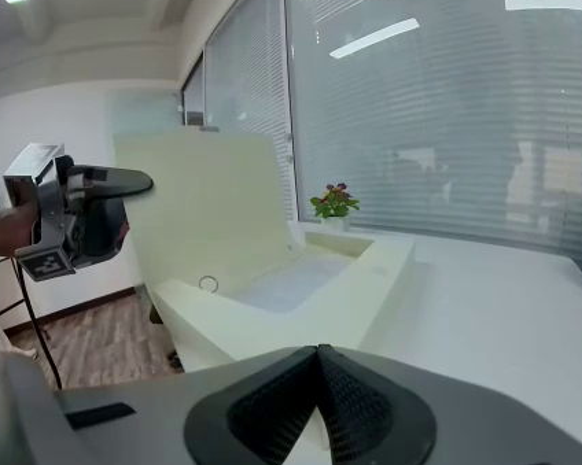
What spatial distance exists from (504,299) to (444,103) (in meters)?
0.50

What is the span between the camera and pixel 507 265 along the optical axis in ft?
0.85

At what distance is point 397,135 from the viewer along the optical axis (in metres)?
0.53

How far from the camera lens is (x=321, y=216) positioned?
54.4cm

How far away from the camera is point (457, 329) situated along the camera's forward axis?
0.561 feet

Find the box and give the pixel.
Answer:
(338,281)

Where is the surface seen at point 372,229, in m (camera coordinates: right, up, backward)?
(0.268, 0.010, -0.649)

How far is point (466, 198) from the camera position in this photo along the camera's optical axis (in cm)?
42.0

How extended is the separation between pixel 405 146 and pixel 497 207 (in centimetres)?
30.2

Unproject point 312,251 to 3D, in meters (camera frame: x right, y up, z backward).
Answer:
(0.047, -0.043, -0.458)

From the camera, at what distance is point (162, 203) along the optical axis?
0.27 m

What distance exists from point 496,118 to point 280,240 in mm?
583

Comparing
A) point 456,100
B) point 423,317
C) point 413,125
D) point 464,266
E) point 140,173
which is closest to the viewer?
point 423,317

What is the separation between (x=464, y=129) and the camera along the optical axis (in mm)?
386

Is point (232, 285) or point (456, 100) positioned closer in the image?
point (232, 285)

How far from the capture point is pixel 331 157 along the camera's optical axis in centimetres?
73.9

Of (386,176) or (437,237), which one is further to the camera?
(386,176)

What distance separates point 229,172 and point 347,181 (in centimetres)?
48.2
